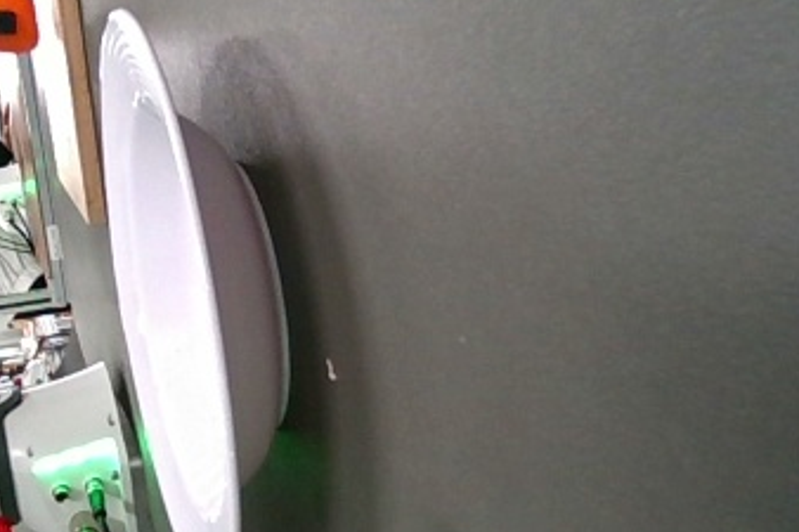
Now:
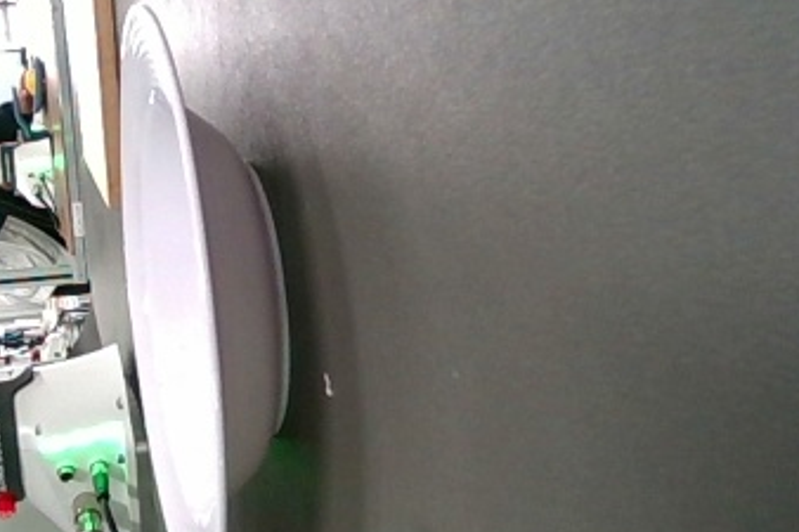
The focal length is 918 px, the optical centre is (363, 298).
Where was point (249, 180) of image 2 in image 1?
[239, 179]
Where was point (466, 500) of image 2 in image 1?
[482, 465]
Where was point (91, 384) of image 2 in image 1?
[80, 403]
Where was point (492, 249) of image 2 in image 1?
[494, 214]
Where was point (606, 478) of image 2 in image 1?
[623, 423]
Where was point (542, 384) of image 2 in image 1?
[552, 339]
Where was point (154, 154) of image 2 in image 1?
[138, 161]
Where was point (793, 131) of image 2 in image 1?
[787, 62]
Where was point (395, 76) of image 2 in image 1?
[384, 57]
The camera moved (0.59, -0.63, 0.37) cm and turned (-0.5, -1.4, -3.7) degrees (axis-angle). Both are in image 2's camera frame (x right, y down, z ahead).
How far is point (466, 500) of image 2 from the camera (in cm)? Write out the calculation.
Same point in image 1: (482, 465)
Lens distortion: small
With the camera's turn undone = (482, 465) rotated by (0.5, 1.4, 3.7) degrees = (494, 465)
Disparity in y = 465 - 500 = -35 px
Pixels from centre = 465 - 298 = 167 px
Depth = (focal length × move down - pixels from centre × move ahead) / disparity = (918 × (-0.63) - 167 × 0.37) / (-35) = (-578.34 - 61.79) / (-35) = -640.13 / (-35) = 18.3 cm
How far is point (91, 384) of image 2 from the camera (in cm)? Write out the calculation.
Same point in image 1: (80, 403)
Lens distortion: small
With the camera's turn undone = (80, 403) rotated by (0.5, 1.4, 3.7) degrees = (99, 377)
Disparity in x = 99 - 91 = 8 px, too small to triangulate
Depth ≈ 87.4 cm
